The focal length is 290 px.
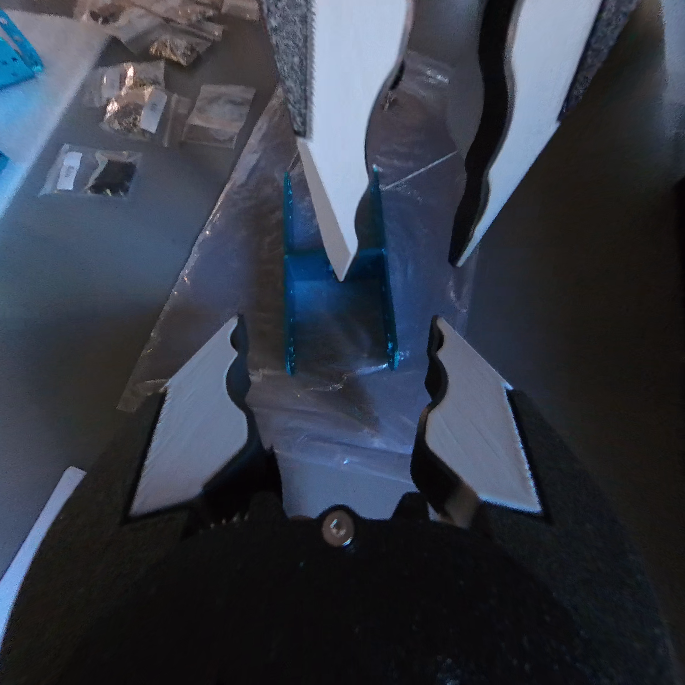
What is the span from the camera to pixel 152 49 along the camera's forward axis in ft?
0.754

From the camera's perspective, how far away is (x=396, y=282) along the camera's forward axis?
179 millimetres

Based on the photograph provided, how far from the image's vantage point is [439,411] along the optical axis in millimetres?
80

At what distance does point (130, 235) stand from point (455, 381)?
0.213 m

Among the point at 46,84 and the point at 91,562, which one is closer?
the point at 91,562

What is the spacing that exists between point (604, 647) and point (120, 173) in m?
0.294

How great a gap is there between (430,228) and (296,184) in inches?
3.81

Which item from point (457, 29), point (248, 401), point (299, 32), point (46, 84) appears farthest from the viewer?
point (457, 29)

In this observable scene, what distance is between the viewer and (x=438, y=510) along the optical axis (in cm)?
7.4

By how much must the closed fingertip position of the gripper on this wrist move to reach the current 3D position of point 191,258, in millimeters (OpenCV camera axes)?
(-95, -39, 29)

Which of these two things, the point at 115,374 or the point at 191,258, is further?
the point at 191,258

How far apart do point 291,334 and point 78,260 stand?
14.7 cm

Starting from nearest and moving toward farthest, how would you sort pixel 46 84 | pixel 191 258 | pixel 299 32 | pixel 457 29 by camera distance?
pixel 299 32
pixel 191 258
pixel 46 84
pixel 457 29

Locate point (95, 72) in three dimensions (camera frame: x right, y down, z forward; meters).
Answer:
(-0.194, -0.211, 0.225)

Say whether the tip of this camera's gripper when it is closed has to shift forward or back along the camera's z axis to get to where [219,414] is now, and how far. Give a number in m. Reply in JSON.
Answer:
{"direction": "back", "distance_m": 0.074}

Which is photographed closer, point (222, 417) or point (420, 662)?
point (420, 662)

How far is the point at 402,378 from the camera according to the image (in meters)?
0.162

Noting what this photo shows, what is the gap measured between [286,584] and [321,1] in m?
0.121

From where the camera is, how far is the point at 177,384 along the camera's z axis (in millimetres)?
89

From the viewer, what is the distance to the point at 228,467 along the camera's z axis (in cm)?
6.5

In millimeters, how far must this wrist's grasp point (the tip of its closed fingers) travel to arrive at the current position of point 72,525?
121

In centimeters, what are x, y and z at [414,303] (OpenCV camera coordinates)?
(4.4, -2.4, 17.6)

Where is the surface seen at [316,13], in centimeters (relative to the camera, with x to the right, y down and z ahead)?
(-0.6, -8.0, 6.9)

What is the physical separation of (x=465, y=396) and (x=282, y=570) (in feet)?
0.211

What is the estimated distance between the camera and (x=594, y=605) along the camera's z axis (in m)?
0.046

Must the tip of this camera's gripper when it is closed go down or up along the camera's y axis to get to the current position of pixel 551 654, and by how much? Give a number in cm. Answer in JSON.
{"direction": "down", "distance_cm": 5.6}

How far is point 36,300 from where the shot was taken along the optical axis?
0.172 meters
